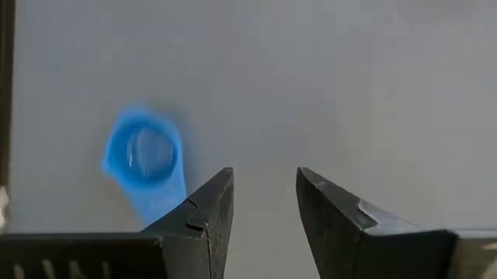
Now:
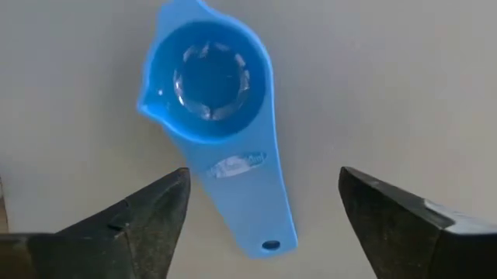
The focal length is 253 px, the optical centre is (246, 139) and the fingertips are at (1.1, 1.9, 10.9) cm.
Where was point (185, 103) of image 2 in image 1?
[132, 164]
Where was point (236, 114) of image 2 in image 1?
[160, 171]
